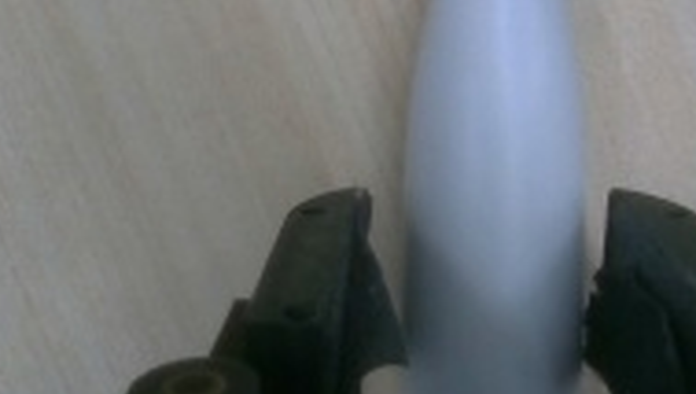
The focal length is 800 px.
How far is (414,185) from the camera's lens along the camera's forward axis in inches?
3.64

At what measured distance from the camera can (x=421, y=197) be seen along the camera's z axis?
92 mm

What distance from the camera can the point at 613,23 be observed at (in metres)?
0.117

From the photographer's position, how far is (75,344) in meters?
0.127

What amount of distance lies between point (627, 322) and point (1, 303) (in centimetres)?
9.4

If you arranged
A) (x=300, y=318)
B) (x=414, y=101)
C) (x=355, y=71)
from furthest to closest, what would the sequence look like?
1. (x=355, y=71)
2. (x=414, y=101)
3. (x=300, y=318)

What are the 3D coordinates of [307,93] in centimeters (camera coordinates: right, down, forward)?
(-0.6, -1.5, 12.1)

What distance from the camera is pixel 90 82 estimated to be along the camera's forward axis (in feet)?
0.405

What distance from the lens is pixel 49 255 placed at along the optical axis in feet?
0.415

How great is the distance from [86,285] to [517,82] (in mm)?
76

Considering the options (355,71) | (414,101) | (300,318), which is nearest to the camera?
(300,318)

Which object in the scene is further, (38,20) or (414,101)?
(38,20)

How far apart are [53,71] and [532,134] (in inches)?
2.95

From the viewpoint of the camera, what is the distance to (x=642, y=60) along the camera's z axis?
0.117 m

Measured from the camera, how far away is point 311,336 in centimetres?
7.0

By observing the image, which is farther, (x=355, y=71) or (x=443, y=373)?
(x=355, y=71)

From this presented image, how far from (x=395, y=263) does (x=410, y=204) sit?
2.1 cm

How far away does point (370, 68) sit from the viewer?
0.394 feet

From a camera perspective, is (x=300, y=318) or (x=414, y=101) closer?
(x=300, y=318)

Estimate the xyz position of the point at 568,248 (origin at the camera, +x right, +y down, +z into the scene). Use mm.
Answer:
(25, 6, 90)

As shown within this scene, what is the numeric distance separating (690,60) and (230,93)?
2.73 inches

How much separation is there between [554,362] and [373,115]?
4.8cm

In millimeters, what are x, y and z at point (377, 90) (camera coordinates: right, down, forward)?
(5, -16, 120)
